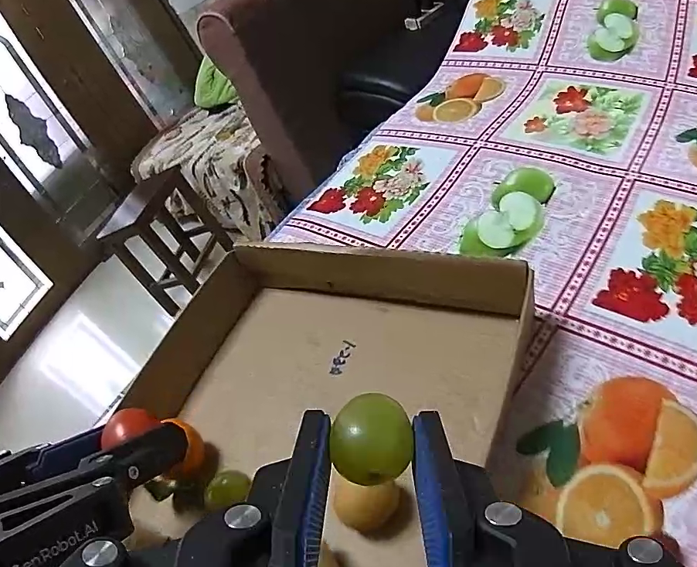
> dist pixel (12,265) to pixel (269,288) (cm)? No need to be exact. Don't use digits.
two hundred ninety-five centimetres
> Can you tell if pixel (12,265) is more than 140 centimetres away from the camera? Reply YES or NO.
YES
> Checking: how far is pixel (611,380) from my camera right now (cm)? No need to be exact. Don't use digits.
nineteen centimetres
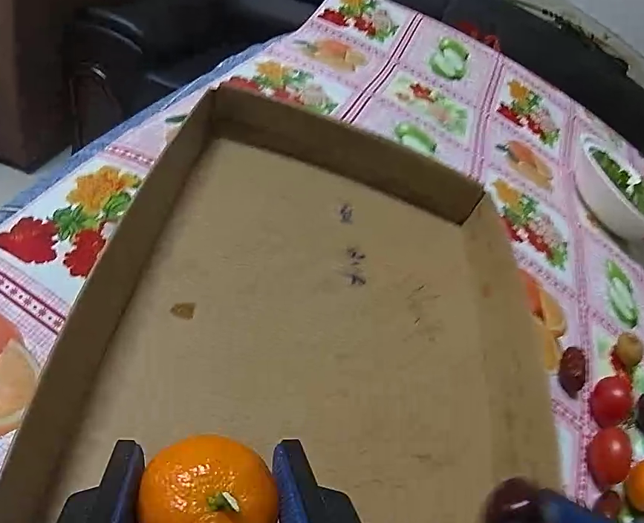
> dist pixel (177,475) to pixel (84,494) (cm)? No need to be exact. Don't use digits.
two centimetres
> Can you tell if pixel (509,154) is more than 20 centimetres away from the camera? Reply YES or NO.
YES
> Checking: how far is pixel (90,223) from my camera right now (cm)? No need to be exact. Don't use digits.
twenty-two centimetres
